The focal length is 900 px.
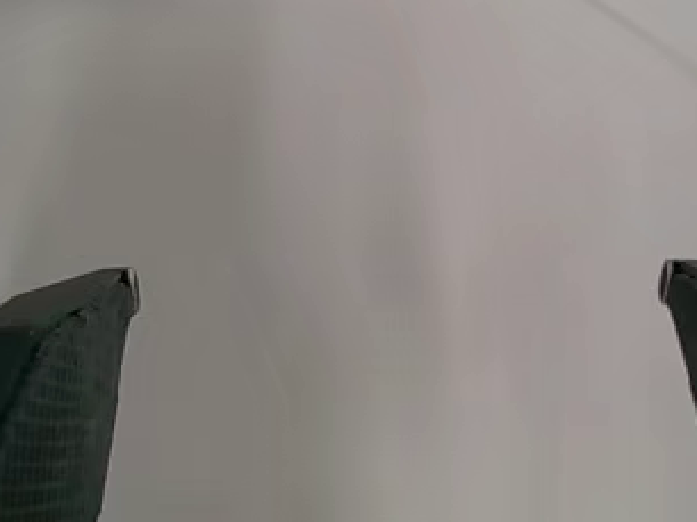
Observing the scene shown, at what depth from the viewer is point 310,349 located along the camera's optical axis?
0.202 m

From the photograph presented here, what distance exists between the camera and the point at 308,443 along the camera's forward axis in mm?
188

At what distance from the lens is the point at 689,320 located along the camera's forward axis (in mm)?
98

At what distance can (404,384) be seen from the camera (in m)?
0.202

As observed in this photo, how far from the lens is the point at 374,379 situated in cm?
20.1

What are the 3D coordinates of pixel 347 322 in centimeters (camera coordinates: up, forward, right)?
(-1.4, 20.9, 0.0)

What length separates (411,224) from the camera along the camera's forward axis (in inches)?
9.12

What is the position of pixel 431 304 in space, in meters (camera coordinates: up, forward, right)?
(-0.010, 0.217, 0.020)

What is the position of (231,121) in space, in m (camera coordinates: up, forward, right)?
(0.038, 0.241, -0.031)

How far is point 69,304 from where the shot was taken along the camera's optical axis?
0.085m

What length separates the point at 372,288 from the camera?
217mm

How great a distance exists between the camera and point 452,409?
199mm
